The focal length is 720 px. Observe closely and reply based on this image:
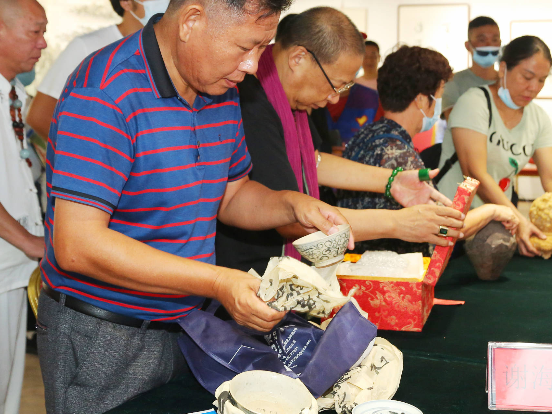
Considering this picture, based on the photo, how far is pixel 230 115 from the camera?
5.54 feet

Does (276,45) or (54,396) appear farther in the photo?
(276,45)

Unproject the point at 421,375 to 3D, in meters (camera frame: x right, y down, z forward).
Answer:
(0.34, 0.39, 1.68)

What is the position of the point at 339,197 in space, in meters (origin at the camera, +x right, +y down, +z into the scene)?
(0.25, -0.04, 2.78)

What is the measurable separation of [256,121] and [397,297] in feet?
2.05

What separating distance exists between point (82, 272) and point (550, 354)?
985 mm

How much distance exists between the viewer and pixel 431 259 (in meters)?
2.05

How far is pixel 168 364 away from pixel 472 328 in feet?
2.93

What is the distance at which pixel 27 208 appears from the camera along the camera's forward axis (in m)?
2.74

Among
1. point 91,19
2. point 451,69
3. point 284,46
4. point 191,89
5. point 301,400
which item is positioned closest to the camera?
point 301,400

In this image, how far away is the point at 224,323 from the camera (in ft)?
5.14

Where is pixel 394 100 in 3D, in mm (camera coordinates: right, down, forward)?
(457, -408, 2726)

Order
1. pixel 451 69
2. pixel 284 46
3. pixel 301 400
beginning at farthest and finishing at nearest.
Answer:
1. pixel 451 69
2. pixel 284 46
3. pixel 301 400

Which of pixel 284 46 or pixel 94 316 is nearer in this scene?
pixel 94 316

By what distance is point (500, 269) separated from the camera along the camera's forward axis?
2611mm

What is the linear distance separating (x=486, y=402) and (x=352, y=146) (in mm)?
1400

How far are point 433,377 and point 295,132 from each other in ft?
2.78

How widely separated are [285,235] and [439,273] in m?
0.45

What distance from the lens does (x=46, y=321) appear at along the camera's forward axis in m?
1.70

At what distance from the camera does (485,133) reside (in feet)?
10.5

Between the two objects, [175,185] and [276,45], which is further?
[276,45]

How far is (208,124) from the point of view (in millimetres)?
1613

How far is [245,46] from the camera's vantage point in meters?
1.44
